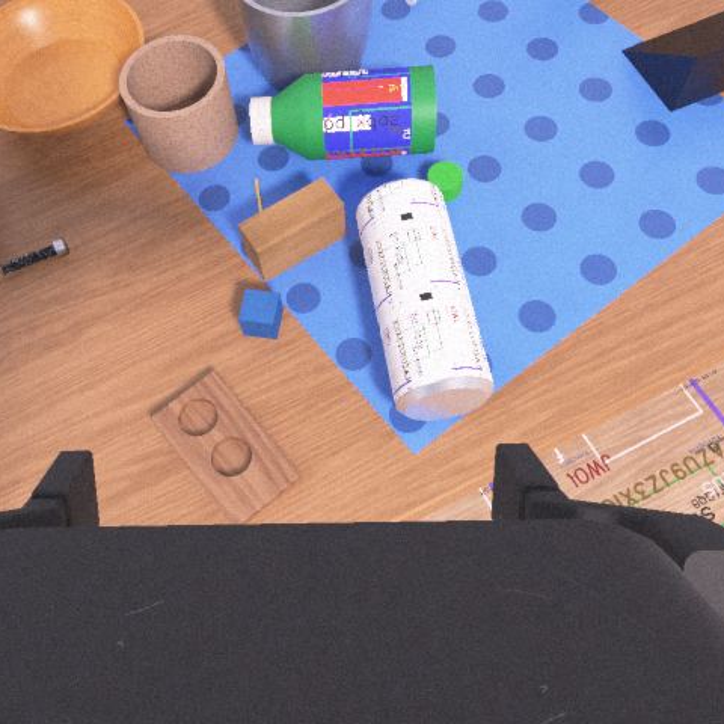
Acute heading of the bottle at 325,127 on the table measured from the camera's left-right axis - 2 deg
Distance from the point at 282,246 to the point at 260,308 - 4.1 cm
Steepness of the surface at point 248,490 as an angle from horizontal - 0 deg
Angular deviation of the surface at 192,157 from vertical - 1 deg
